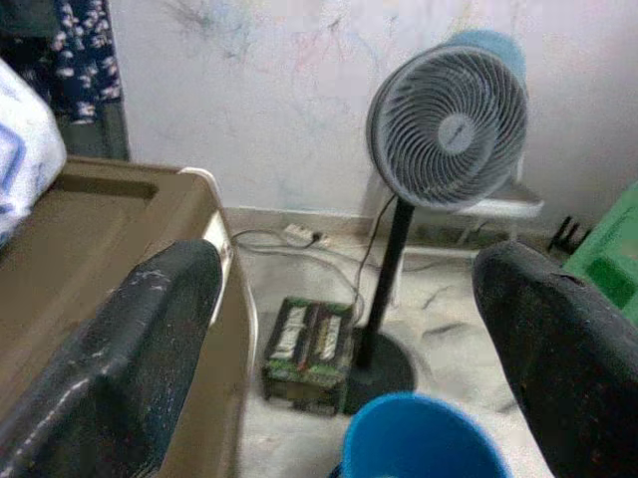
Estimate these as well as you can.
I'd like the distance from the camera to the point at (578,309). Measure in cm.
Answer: 6.6 cm.
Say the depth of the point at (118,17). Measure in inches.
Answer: 46.5 in.
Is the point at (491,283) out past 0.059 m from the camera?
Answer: Yes.
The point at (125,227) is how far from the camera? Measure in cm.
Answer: 29.7 cm.
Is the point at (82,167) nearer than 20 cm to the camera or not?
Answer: No.
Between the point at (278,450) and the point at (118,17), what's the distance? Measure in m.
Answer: 1.248 m.
